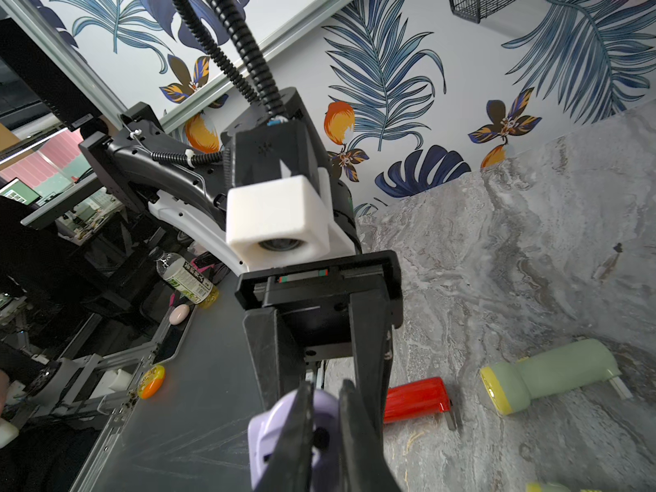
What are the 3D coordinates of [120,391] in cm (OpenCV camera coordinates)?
(-50.5, 33.1, 67.9)

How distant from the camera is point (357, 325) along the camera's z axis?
139 mm

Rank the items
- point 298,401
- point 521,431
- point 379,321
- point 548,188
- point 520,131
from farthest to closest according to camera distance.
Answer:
point 520,131 → point 548,188 → point 521,431 → point 379,321 → point 298,401

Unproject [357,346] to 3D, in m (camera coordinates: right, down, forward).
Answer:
(0.014, 0.045, 0.133)

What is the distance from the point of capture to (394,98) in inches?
22.51

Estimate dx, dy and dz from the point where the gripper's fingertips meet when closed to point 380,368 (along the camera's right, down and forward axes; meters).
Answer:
(0.023, 0.004, 0.033)

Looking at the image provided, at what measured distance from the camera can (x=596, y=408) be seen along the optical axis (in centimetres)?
27.8

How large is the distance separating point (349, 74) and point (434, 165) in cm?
27.8

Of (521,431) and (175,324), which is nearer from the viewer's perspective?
(521,431)

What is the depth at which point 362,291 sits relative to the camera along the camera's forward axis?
0.493 ft

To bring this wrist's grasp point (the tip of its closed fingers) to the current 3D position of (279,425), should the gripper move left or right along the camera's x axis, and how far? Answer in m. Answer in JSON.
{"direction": "left", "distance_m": 0.017}

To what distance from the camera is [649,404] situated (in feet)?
0.861

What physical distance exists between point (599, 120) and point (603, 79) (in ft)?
0.279

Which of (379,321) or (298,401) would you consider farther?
(379,321)

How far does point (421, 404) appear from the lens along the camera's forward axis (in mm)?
327

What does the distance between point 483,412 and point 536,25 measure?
0.599m

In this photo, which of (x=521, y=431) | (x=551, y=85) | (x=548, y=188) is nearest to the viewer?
(x=521, y=431)

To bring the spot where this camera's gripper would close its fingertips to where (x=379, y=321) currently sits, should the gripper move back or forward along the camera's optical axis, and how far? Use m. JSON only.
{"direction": "forward", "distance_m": 0.044}

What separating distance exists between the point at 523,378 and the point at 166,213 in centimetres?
47.3

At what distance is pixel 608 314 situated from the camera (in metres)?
0.320

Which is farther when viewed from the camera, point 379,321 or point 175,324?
point 175,324

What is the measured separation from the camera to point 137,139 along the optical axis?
308 millimetres

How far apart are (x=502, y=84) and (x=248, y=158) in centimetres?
63.8

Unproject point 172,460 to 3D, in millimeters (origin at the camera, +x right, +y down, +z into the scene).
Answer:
(-274, 352, 492)

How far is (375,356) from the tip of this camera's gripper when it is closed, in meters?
0.041

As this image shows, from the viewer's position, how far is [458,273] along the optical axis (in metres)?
0.451

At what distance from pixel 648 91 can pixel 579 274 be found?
45.6 cm
